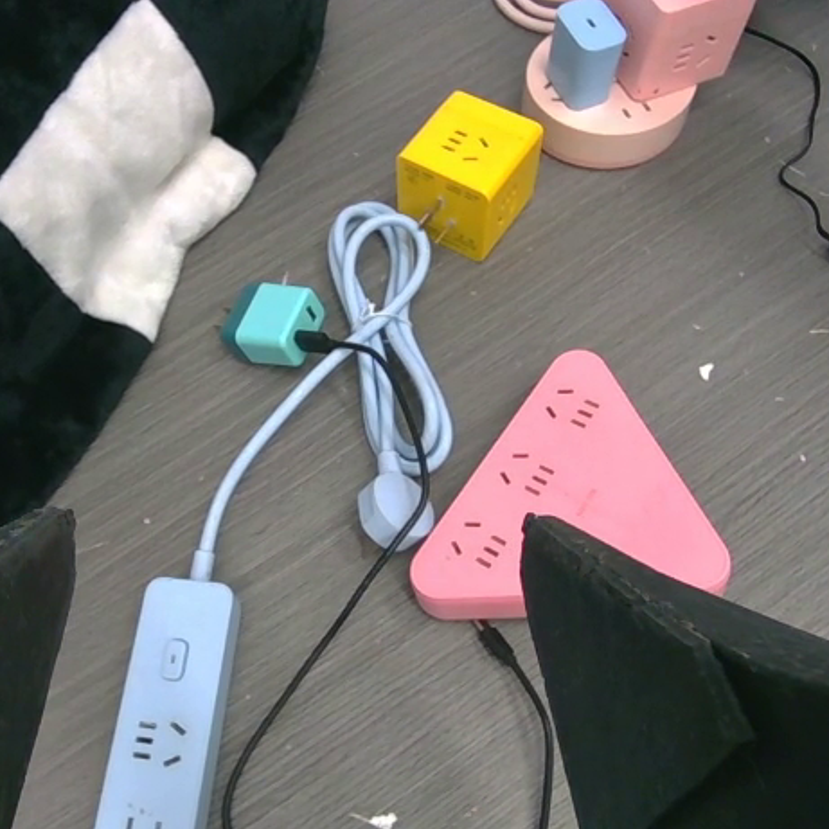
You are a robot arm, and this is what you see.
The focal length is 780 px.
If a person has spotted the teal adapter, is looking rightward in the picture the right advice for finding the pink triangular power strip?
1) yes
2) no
1) yes
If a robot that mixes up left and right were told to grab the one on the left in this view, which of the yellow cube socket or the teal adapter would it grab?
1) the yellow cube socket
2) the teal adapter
1) the yellow cube socket
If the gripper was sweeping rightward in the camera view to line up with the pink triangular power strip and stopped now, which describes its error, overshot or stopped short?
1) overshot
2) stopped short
2) stopped short
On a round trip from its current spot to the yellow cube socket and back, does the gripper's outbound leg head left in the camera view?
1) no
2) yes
1) no
